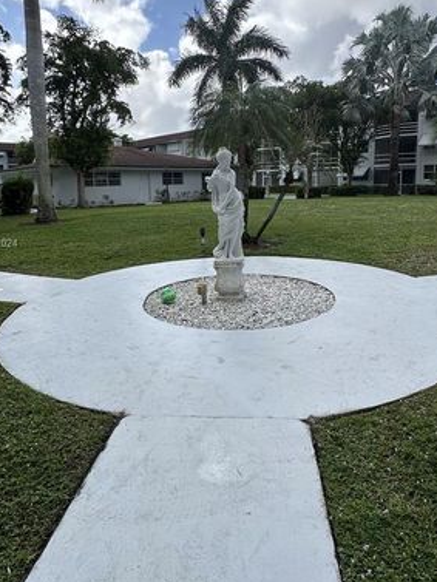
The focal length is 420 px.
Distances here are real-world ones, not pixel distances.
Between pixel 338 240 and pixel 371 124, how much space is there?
79.2ft

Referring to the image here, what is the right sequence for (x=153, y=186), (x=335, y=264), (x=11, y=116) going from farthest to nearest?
1. (x=153, y=186)
2. (x=11, y=116)
3. (x=335, y=264)

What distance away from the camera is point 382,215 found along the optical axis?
15.0m

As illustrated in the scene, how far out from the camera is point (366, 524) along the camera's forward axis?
220cm

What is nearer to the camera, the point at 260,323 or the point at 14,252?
the point at 260,323

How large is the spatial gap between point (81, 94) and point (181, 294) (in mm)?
21734

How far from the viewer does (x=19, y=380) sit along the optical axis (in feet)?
12.4

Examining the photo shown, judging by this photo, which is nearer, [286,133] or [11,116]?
[286,133]

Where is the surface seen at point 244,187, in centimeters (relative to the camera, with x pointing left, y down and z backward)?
(-61, -236, -907)

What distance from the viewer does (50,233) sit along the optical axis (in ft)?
41.5

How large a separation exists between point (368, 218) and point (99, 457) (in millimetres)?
13439

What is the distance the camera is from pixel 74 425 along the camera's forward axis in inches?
122

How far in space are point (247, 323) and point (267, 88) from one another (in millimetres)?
5275

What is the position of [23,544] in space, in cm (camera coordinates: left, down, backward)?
(92, 118, -219)

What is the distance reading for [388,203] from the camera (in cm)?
2067

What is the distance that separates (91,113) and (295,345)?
23798 millimetres

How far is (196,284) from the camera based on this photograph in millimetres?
6222

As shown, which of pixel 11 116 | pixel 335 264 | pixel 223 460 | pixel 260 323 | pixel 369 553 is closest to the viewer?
pixel 369 553

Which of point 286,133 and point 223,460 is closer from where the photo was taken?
point 223,460

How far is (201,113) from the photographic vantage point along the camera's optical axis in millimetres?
8179

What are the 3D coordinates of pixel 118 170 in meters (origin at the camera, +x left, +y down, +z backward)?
(7.09, -8.76, -29.30)

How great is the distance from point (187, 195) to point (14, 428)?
30.3 m

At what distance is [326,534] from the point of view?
215 centimetres
